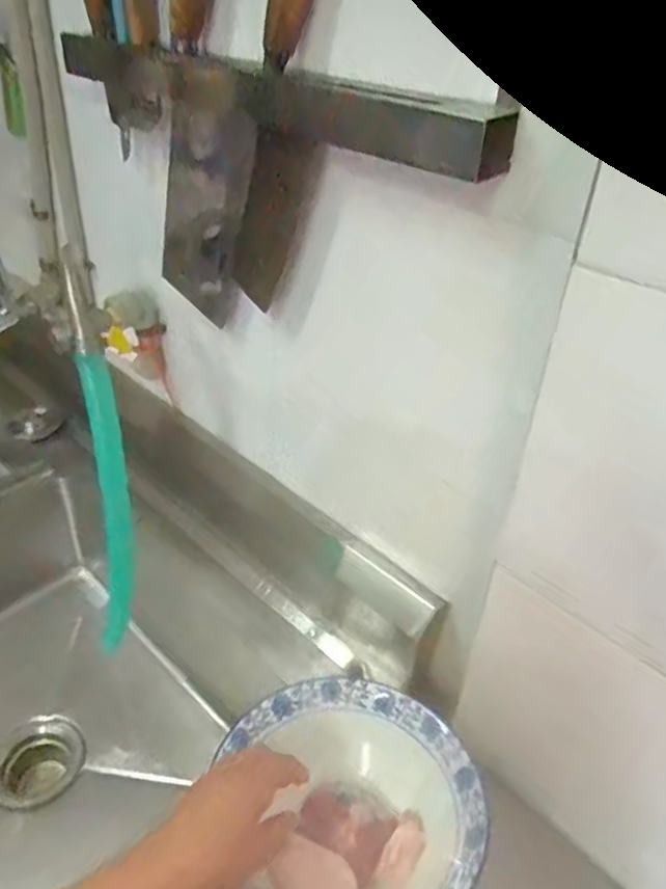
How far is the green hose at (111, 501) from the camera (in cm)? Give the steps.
Opposite edges: (94, 353), (123, 637)
True span ≈ 26.0 cm
Apparent span = sqrt((123 - 94)^2 + (637 - 353)^2) = 285 px
Focal length ≈ 660 px
Distance = focal length * true span / apparent span = 660 * 26.0 / 285 = 60.2 cm
